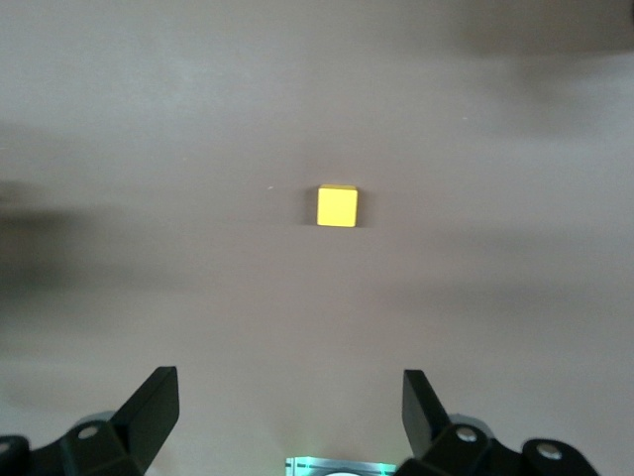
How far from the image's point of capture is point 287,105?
1.727 feet

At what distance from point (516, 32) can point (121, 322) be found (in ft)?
2.37

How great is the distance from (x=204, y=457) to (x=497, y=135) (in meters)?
0.72

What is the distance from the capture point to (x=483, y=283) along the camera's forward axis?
0.57 meters

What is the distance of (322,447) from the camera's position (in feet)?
2.19

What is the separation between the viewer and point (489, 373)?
1.985 feet

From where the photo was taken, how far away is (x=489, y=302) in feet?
1.89

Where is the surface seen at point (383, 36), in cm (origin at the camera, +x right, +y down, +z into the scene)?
(8.4, -26.4, 49.5)

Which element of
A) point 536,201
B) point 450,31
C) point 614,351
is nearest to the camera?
point 450,31

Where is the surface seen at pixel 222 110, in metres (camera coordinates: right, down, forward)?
(-0.136, -0.180, 0.534)

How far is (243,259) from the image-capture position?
58.9cm

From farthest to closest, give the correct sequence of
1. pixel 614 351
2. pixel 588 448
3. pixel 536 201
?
pixel 588 448 → pixel 614 351 → pixel 536 201

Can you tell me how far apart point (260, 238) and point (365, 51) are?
0.978 feet

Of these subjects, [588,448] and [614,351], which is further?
[588,448]

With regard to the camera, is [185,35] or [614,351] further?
[614,351]

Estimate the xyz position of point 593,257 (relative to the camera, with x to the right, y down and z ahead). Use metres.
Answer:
(0.395, 0.026, 0.546)

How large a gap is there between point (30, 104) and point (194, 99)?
24.6 centimetres

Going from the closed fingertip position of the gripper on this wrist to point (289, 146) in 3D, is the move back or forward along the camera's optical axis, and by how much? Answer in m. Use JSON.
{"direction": "forward", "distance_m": 0.377}

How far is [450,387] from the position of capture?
0.62 meters

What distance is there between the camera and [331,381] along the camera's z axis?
2.072 feet

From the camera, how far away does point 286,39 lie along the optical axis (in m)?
0.50

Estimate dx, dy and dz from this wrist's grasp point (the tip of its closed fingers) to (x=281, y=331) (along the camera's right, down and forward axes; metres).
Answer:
(-0.050, 0.088, 0.451)

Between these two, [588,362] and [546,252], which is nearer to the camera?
[546,252]

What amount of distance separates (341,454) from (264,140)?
21.45 inches

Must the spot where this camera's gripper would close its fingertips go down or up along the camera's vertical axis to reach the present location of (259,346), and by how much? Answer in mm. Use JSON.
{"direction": "down", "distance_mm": 115}

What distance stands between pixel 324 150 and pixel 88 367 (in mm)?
550

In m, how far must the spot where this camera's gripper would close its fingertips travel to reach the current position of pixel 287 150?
0.42
